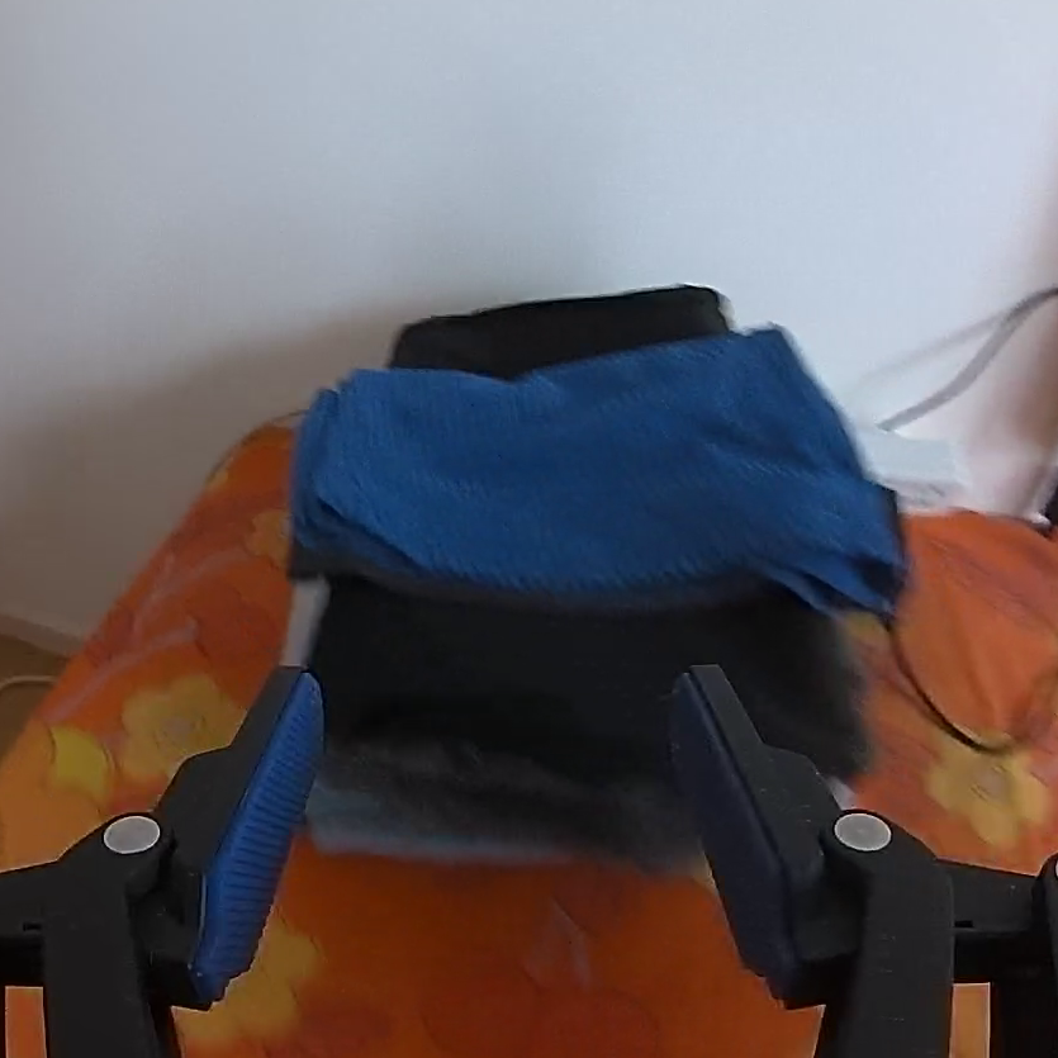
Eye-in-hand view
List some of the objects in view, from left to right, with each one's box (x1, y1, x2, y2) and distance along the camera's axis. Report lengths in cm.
blue folded cloth: [291, 328, 906, 615], 28.3 cm
gray folded cloth: [305, 741, 701, 873], 26.6 cm
black folded cloth: [308, 286, 869, 867], 24.2 cm

